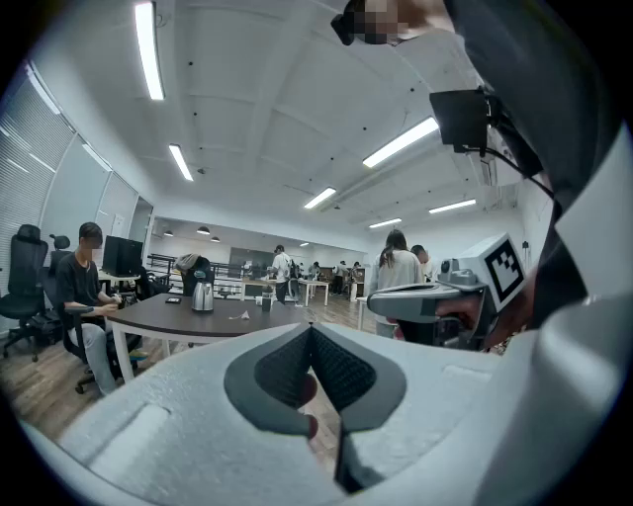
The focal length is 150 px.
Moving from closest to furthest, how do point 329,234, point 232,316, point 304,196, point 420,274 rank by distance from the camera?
1. point 232,316
2. point 420,274
3. point 304,196
4. point 329,234

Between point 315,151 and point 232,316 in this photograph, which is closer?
point 232,316

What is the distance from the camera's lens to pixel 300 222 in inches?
202.85

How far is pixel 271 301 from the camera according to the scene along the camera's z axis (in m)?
1.174

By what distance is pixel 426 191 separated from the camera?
333.1 cm

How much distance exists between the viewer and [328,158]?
311.9 cm

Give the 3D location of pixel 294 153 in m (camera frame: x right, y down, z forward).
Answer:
(-0.459, -2.254, 3.078)

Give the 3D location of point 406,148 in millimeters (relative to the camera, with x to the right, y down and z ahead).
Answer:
(1797, -2005, 2308)

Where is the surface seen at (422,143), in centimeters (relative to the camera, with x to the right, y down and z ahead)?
(204.2, -201.9, 207.1)

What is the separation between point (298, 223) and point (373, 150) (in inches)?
128.19

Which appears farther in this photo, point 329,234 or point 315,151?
point 329,234

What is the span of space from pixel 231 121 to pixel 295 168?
186.7 cm

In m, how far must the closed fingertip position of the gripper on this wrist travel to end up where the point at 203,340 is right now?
0.825

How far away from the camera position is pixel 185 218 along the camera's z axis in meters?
3.411

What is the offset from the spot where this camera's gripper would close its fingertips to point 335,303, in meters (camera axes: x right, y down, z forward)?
(0.752, 1.818, 4.928)

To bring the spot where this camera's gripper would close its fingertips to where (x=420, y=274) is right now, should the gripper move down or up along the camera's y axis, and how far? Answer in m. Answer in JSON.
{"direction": "down", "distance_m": 0.164}

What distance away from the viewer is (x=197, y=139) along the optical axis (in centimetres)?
235.9

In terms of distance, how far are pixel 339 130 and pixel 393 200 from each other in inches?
107.90

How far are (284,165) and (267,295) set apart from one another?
3496 mm

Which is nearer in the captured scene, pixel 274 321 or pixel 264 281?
pixel 274 321

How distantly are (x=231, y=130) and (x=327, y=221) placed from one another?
13.924 feet

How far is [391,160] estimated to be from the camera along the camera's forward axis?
2.713 metres

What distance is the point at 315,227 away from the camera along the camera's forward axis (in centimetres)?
541.7

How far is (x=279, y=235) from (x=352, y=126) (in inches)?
141.80

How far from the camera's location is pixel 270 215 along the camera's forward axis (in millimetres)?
4671

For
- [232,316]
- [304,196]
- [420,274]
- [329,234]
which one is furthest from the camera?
[329,234]

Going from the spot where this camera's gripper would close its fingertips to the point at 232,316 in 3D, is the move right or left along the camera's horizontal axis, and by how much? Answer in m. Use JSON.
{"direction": "left", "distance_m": 0.563}
